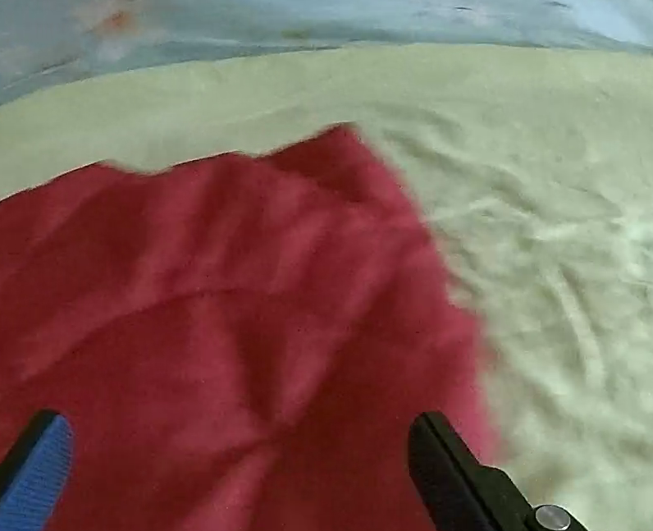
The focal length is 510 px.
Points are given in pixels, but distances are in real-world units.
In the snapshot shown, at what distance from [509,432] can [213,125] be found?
37.3 cm

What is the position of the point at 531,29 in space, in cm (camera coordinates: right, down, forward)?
(22.4, -24.2, 46.1)

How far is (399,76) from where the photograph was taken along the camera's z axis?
0.454 m

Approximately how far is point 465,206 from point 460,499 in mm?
278

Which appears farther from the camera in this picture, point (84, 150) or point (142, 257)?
point (84, 150)

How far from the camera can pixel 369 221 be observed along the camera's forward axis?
0.236m

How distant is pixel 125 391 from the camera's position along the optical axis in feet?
0.538

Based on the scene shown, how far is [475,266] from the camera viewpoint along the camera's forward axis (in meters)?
0.300

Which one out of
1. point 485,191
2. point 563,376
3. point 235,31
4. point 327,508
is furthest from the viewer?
point 235,31

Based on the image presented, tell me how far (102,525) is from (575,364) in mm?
228

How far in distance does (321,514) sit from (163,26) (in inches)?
18.66

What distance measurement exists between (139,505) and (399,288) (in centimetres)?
13.0

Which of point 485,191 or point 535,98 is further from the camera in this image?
point 535,98

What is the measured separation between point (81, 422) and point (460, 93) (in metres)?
0.409

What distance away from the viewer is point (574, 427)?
0.698ft

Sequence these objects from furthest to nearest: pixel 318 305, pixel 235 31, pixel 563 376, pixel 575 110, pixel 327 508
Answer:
pixel 235 31 → pixel 575 110 → pixel 563 376 → pixel 318 305 → pixel 327 508

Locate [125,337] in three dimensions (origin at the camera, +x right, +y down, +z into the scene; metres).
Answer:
(-0.077, 0.028, 0.183)

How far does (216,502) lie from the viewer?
0.139m

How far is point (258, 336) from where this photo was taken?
7.20 inches

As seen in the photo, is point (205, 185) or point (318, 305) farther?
point (205, 185)

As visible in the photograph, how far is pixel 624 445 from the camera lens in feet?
0.656

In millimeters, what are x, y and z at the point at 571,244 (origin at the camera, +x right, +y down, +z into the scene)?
(158, -13, 298)

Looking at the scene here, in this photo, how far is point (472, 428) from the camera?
0.518 feet
